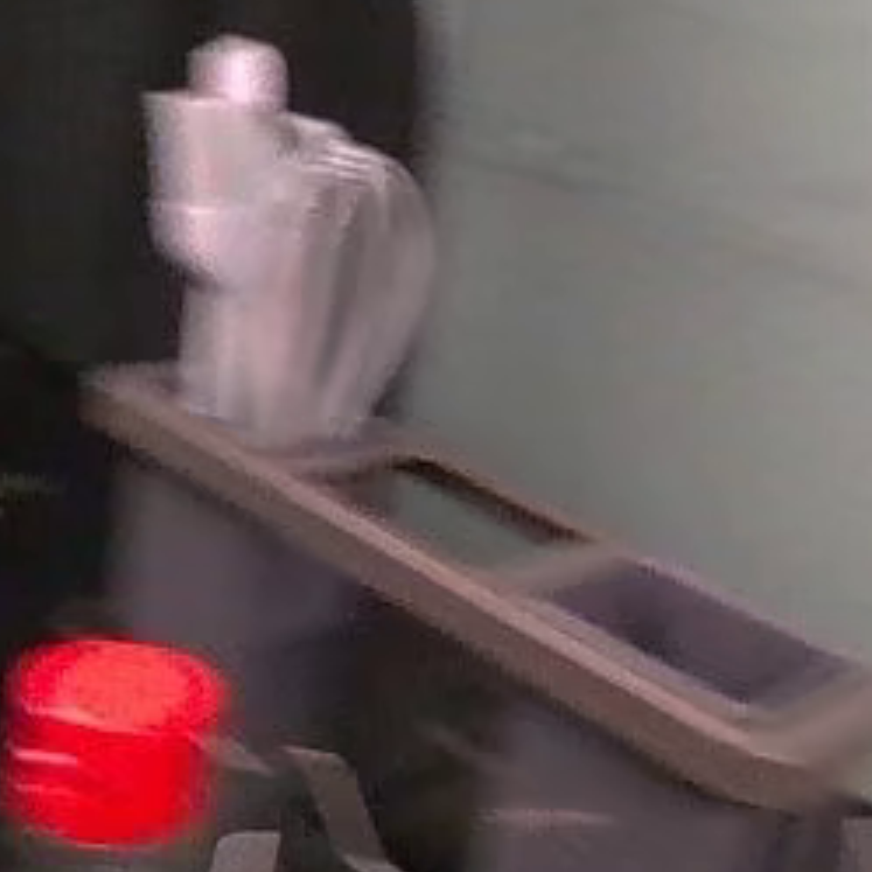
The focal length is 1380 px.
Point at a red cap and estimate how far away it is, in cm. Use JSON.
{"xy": [106, 719], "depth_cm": 21.6}
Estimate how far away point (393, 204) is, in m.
0.374
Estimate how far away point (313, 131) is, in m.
0.416
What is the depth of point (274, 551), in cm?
38.7
